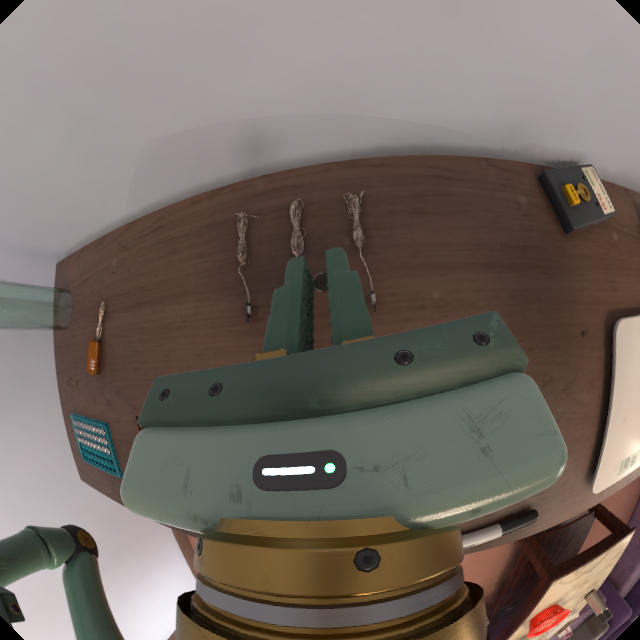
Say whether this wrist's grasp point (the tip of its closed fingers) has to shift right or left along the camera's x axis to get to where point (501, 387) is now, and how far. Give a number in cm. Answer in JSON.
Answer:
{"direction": "right", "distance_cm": 3.9}

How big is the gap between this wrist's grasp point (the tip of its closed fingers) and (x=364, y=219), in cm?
10.2

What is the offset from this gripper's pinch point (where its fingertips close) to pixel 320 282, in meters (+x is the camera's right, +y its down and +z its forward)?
(0.001, 0.009, 0.004)

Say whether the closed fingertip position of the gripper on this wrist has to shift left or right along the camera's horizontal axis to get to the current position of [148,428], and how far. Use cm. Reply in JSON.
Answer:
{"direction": "left", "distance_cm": 5.1}

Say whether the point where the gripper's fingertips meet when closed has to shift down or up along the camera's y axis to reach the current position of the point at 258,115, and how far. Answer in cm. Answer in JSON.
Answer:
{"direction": "up", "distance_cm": 14.3}

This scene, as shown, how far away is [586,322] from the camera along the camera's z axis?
175mm

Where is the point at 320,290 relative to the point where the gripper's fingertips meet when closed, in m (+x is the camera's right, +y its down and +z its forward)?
(0.001, 0.013, 0.003)

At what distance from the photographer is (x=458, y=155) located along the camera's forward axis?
0.206 m

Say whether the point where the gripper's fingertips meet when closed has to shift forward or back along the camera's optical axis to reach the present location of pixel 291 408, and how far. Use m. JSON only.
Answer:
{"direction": "back", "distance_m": 0.092}

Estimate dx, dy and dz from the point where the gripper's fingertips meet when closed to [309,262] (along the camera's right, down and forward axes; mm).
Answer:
(-9, -20, 80)

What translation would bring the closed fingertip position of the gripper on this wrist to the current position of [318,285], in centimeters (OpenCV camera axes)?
(0.0, 1.0, 0.4)

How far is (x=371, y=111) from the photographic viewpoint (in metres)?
0.174

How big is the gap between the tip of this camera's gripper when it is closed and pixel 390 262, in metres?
0.093

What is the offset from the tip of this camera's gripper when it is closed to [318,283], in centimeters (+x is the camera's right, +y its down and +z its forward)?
(0.0, 0.9, 0.4)

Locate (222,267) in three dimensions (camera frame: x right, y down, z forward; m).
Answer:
(-0.097, -0.052, 0.246)

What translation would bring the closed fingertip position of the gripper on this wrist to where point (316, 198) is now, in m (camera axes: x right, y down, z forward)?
(-0.003, -0.084, 0.081)

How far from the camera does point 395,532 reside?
32 millimetres
